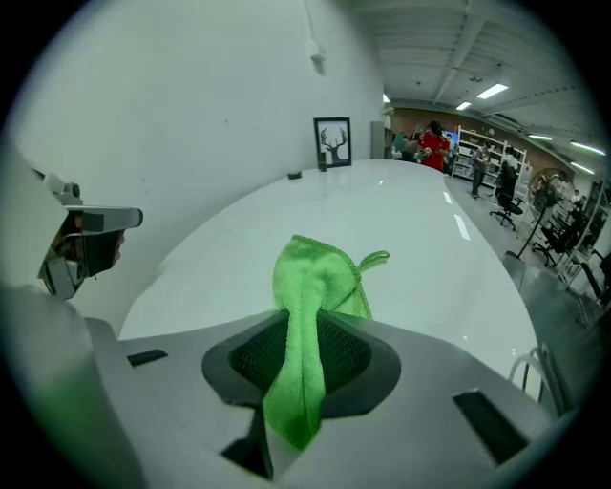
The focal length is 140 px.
Pixel <294, 144> lies at roughly 50.5 centimetres from the camera.
The real-world distance between pixel <346, 223> and the cloth at <311, 286> is approximately 14.7 centimetres.
From pixel <294, 144> to pixel <423, 309> it is 62.2 centimetres.
Pixel <346, 223> and the cloth at <311, 286> differ in depth, and the closer of them is the cloth at <311, 286>.
Along the camera's viewing axis, pixel <425, 272> is 13.5 centimetres out.
